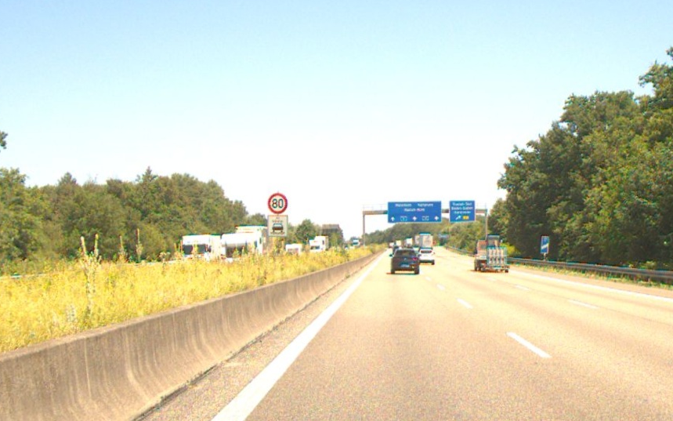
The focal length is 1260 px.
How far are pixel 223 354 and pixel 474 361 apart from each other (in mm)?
3861

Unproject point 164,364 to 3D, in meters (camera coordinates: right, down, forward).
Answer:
(-1.88, 1.60, 13.92)

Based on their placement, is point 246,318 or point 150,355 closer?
point 150,355

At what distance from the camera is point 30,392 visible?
881cm

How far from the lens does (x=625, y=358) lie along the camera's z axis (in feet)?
63.3

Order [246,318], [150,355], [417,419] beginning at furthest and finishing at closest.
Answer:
[246,318]
[150,355]
[417,419]

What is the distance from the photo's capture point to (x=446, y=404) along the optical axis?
43.6ft

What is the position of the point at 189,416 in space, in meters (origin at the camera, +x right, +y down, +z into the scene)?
(-1.41, 1.90, 12.35)

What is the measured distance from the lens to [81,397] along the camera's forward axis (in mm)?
10219

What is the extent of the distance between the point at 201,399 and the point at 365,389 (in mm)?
2052

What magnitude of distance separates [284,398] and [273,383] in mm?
1600

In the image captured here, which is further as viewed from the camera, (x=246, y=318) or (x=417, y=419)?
(x=246, y=318)

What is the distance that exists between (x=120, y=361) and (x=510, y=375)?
21.8 feet

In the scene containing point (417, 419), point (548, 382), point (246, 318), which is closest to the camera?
point (417, 419)

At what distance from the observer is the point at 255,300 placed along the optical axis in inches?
943

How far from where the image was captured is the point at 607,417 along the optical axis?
12213 millimetres

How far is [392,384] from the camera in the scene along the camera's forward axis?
50.9 ft

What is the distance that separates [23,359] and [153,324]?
16.1 ft

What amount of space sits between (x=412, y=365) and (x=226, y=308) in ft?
10.8

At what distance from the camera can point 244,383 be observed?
15.5 meters

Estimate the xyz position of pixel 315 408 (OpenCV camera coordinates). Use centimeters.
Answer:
(-21, 193, 1297)

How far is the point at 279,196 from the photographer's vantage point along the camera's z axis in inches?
1825
